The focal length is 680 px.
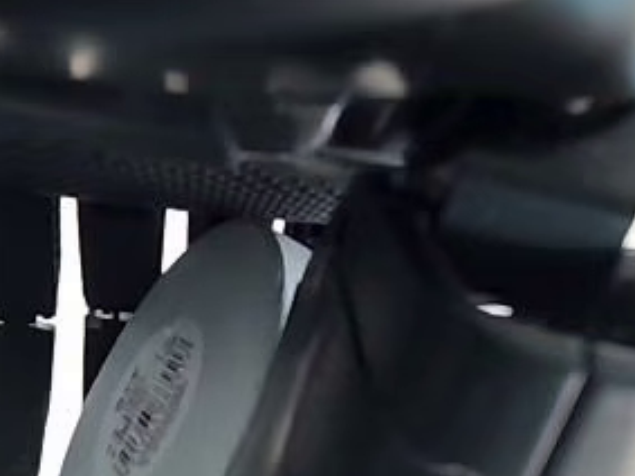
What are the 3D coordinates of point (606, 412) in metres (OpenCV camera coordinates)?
(0.021, 0.013, 0.052)

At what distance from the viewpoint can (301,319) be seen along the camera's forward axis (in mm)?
66

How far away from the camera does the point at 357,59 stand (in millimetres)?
54

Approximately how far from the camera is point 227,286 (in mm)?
102

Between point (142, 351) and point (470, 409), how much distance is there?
74 millimetres

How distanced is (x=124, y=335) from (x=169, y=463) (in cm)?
4.0

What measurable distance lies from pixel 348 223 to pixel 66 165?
4.9 cm

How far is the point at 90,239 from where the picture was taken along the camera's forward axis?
0.448 ft

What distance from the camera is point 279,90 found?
2.22 inches

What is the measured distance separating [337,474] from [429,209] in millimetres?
24

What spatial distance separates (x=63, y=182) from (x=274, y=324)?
0.05 metres

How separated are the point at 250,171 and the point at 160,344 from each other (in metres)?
0.04

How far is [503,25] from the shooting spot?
57 millimetres

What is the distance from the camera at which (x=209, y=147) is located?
0.207 feet

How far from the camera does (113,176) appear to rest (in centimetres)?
10.5

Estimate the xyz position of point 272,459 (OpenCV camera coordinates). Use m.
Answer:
(-0.004, 0.020, 0.062)

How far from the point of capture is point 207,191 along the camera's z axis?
4.42 inches

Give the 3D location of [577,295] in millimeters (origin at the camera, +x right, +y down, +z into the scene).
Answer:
(23, 5, 64)
